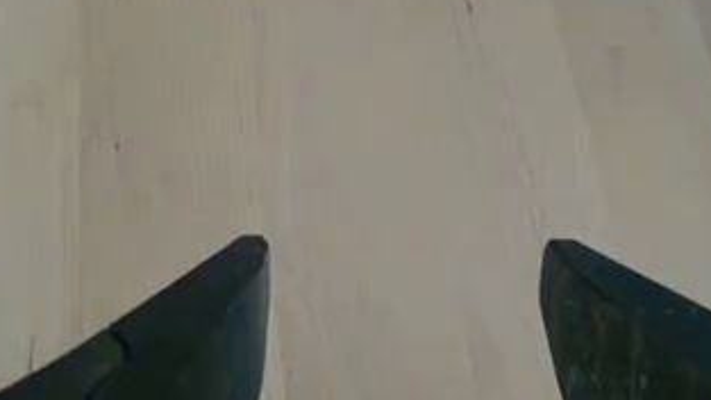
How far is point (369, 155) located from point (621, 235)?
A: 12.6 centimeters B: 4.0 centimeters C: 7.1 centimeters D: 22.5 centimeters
C
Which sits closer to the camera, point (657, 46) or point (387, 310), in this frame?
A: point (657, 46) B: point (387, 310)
B
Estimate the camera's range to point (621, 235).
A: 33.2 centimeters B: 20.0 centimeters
B
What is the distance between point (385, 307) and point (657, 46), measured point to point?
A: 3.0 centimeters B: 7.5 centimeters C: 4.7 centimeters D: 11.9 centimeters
D
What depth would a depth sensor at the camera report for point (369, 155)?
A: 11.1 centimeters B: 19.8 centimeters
B
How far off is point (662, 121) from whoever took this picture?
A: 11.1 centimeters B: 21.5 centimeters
B
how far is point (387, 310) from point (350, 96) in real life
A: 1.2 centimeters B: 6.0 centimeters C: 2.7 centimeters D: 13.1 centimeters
B
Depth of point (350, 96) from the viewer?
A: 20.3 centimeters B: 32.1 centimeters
A
